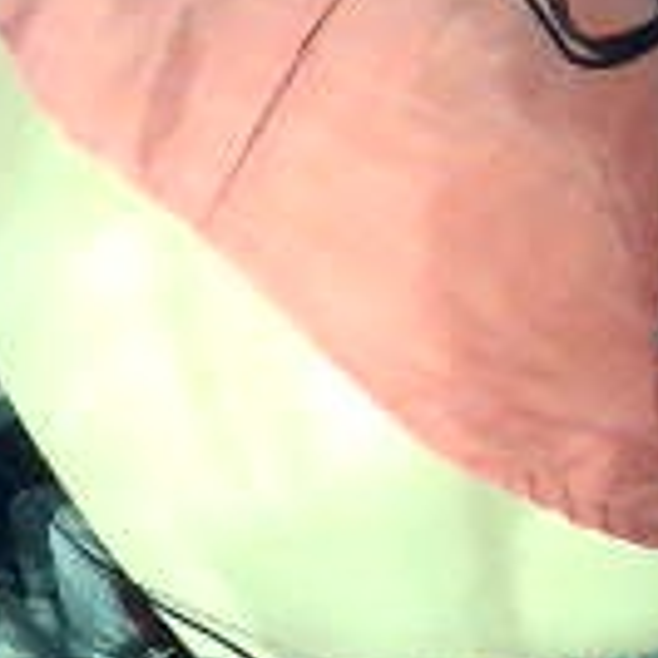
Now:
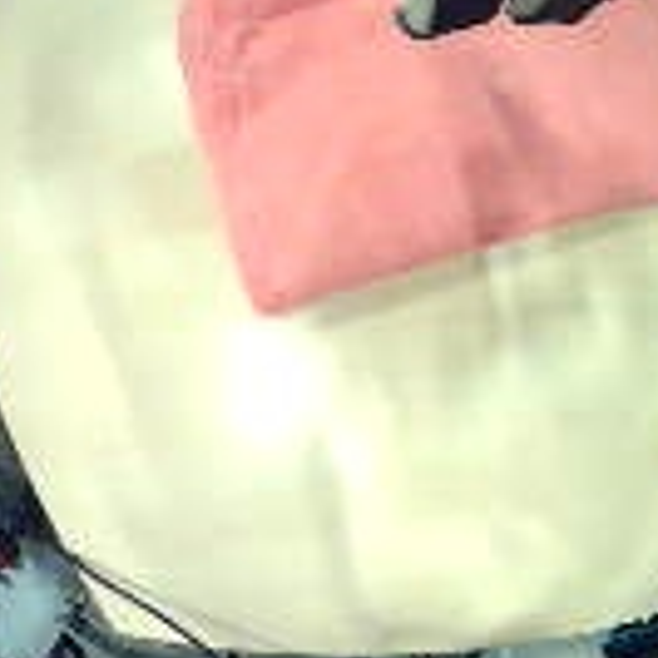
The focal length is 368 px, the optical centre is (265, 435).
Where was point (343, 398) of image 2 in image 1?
[342, 382]
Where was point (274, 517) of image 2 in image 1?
[309, 535]
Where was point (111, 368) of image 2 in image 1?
[112, 403]
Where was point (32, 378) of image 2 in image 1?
[59, 426]
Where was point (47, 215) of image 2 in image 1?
[22, 271]
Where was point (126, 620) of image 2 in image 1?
[208, 651]
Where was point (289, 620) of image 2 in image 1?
[360, 646]
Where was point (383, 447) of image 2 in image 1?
[411, 435]
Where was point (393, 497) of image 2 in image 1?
[442, 496]
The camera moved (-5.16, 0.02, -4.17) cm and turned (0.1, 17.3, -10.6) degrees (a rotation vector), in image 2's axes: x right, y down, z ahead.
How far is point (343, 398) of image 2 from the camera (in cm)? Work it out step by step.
Match in image 1: (342, 382)
Lens distortion: small
With the camera's turn undone = (342, 382) rotated by (-0.1, -17.3, 10.6) degrees = (238, 388)
Parallax in x = 238 − 343 = -105 px
Pixels from centre = 238 − 265 = -27 px
Depth = (focal length × move right − pixels from centre × move ahead) ÷ parallax = (368 × (-5.16) − (-27) × (-4.17)) ÷ (-105) = (-1898.88 − 112.59) ÷ (-105) = -2011.47 ÷ (-105) = 19.2 cm
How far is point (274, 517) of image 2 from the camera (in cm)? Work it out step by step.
Match in image 1: (309, 535)
Lens distortion: small
With the camera's turn undone = (309, 535) rotated by (-0.1, -17.3, 10.6) degrees = (178, 533)
Parallax in x = 178 − 274 = -96 px
Pixels from centre = 178 − 265 = -87 px
Depth = (focal length × move right − pixels from centre × move ahead) ÷ parallax = (368 × (-5.16) − (-87) × (-4.17)) ÷ (-96) = (-1898.88 − 362.79) ÷ (-96) = -2261.67 ÷ (-96) = 23.6 cm
